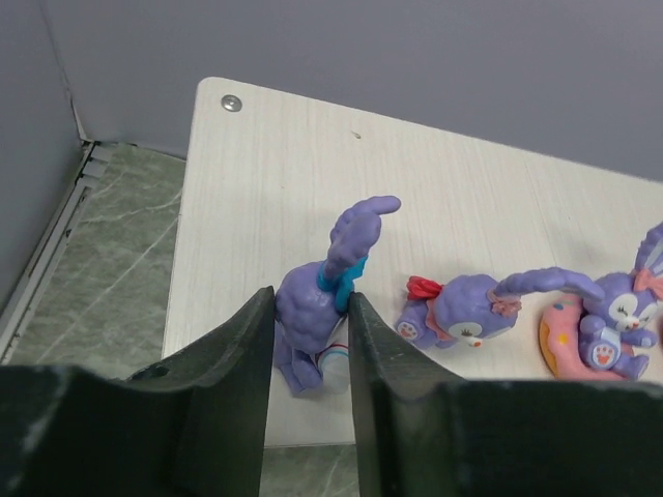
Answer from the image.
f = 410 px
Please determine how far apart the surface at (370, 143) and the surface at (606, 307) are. 162 mm
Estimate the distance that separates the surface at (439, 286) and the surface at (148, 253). 445 mm
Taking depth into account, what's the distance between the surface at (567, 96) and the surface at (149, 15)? 447 mm
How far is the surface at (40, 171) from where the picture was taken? 473 mm
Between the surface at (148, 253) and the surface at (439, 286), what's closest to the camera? the surface at (439, 286)
